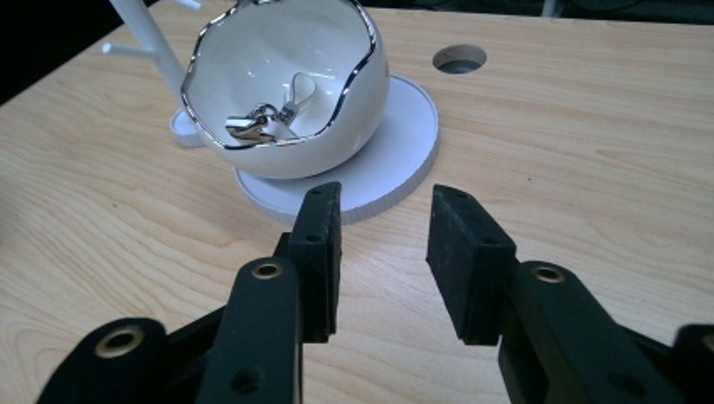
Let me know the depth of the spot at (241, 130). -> 211mm
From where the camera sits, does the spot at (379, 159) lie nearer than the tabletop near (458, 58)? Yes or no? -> yes
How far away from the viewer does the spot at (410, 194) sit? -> 260mm
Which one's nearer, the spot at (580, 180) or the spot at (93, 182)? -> the spot at (580, 180)
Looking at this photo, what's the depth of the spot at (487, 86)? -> 316mm
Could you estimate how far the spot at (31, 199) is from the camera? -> 346mm
